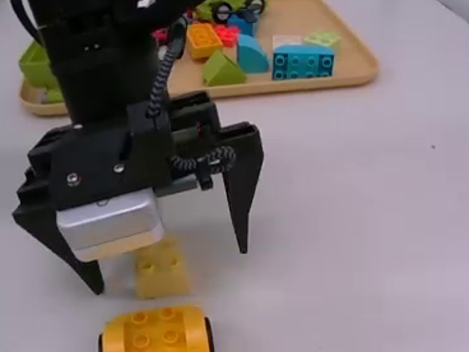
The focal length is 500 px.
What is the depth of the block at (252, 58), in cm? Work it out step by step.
Physical span ≈ 3.8 cm
Edge pixels: (252, 37), (252, 73)
Span in the image = 73 - 37 = 36 px
Distance from the camera = focal length * physical span / span in the image = 500 * 3.8 / 36 = 52.8 cm
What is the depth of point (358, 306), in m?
0.315
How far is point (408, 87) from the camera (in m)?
0.524
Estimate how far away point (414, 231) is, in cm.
36.4
